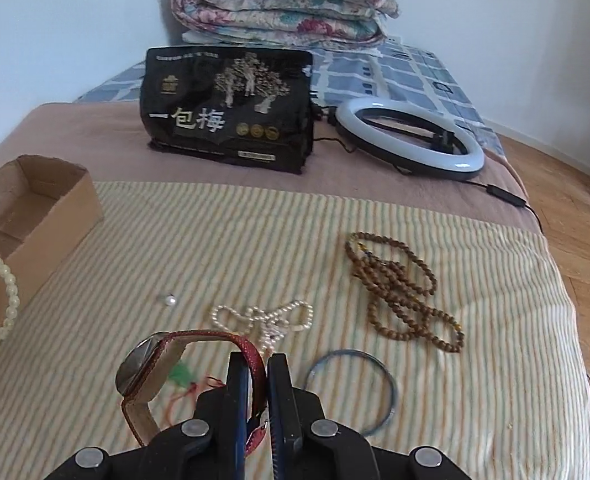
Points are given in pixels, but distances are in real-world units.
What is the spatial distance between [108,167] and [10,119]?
1.262 feet

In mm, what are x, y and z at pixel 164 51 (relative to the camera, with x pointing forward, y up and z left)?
(384, 259, 164)

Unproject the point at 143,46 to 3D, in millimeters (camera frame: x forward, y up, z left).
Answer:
(914, 659, 472)

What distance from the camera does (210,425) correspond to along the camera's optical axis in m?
0.074

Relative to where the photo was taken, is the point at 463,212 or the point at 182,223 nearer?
the point at 182,223

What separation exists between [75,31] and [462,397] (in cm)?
101.8

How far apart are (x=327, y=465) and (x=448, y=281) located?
286 millimetres

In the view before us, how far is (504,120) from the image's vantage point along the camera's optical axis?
144.0 centimetres

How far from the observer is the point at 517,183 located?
504 millimetres

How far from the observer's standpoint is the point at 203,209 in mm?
359

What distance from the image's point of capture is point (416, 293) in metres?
0.297

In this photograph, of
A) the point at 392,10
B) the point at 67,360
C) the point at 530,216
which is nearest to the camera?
the point at 67,360

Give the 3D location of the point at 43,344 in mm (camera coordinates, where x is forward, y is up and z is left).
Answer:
(226, -87, 216)

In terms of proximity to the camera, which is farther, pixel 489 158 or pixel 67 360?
pixel 489 158

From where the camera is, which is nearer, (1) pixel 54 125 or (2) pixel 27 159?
(2) pixel 27 159

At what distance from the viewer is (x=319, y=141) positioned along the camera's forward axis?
49.1 centimetres

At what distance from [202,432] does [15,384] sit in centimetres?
25.7

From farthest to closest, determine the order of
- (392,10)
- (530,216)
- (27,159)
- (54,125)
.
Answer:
1. (392,10)
2. (54,125)
3. (530,216)
4. (27,159)

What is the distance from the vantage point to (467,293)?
30.1cm

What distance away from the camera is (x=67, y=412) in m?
0.190

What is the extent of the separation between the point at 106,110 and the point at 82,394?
0.555 meters

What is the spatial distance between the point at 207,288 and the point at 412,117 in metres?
0.507

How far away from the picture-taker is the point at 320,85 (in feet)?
2.393
